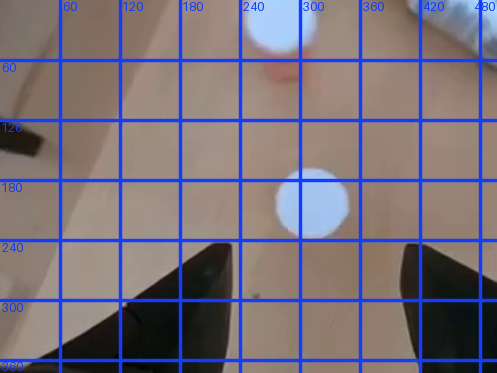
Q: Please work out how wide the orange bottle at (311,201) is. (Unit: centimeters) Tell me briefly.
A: About 2.7 cm.
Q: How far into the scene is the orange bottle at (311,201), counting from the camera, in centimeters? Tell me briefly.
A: 19.0 cm.
